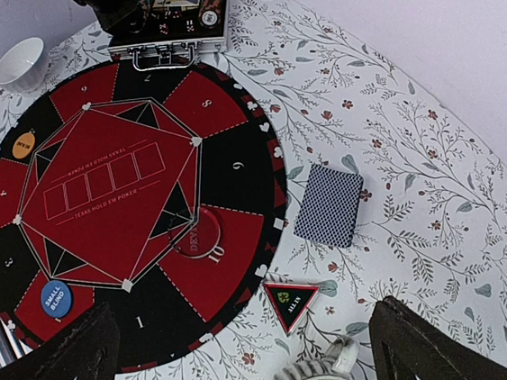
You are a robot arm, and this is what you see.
| distance from fingertips to the blue disc (mm) | 332 |
